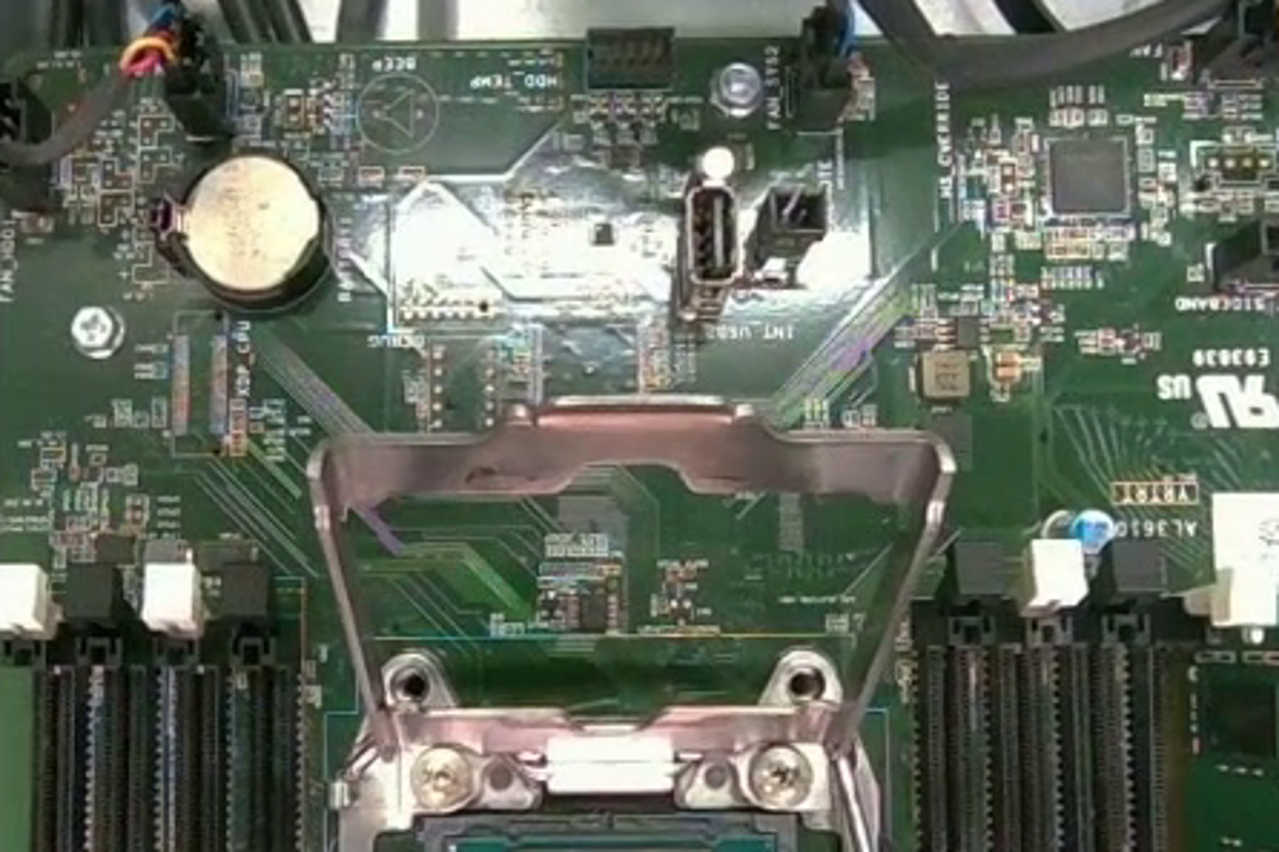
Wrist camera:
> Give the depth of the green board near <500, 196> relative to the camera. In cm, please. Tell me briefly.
It's roughly 16.8 cm from the lens.
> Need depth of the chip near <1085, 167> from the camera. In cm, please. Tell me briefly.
Somewhere near 16.7 cm.
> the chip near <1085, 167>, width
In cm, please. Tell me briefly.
Best guess: 1.1 cm.
